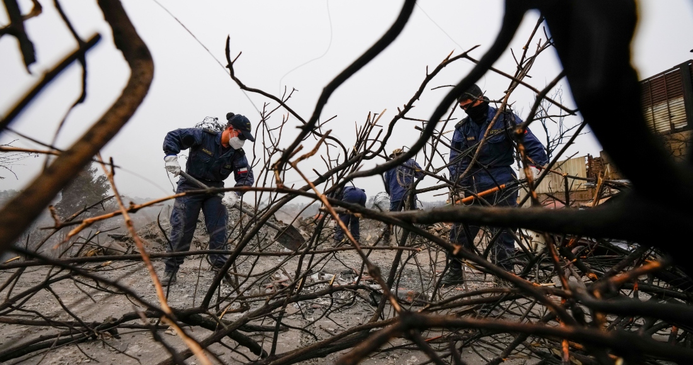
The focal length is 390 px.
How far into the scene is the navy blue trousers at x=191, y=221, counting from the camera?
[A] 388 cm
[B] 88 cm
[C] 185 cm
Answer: A
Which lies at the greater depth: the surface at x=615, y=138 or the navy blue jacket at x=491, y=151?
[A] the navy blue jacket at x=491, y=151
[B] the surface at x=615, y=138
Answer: A
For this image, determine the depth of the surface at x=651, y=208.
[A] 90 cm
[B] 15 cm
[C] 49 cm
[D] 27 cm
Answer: A
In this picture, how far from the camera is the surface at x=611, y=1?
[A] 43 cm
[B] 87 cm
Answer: B
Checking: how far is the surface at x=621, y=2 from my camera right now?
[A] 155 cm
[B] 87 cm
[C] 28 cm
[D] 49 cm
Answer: B
